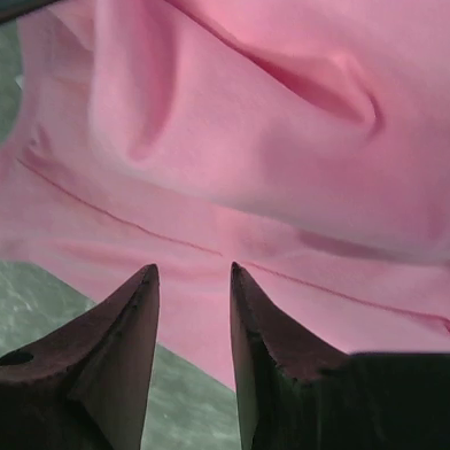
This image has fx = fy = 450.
1. How much lateral travel brings the tool tip in line with the pink cloth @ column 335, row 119?
Right: 4.2 centimetres.
2. how far ahead along the gripper direction is the pink cloth
~2.7 centimetres.
